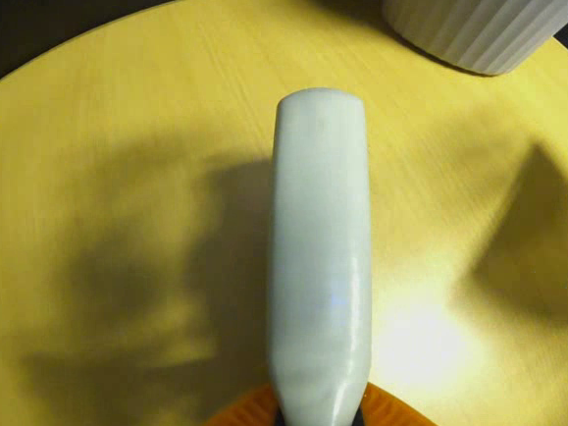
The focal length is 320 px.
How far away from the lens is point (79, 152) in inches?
7.85

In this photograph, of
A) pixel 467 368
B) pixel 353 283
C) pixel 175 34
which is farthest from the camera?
pixel 175 34

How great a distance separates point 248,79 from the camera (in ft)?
0.722

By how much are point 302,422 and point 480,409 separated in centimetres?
17.6

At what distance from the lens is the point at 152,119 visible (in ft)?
0.682

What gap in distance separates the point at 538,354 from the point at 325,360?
0.212 meters

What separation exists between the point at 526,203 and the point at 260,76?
236mm

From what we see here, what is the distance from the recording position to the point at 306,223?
0.096 meters

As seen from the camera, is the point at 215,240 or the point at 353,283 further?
the point at 215,240

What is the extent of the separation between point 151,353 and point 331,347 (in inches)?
5.49

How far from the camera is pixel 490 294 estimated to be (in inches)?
6.84

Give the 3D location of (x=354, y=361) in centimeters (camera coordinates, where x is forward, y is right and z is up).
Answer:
(8.2, 2.0, -5.0)

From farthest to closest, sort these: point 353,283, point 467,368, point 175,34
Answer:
point 175,34
point 467,368
point 353,283

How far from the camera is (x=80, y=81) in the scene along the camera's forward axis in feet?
0.705

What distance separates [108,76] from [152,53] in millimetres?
44

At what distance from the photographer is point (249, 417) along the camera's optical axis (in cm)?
8.6

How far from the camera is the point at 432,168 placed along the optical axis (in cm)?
20.2

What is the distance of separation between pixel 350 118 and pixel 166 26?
247mm

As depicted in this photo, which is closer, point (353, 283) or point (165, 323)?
point (353, 283)

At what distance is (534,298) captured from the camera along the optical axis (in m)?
0.171

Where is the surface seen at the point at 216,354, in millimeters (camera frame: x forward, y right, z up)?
(166, -42, -94)

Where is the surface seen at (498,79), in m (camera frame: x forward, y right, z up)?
(0.230, 0.205, 0.157)
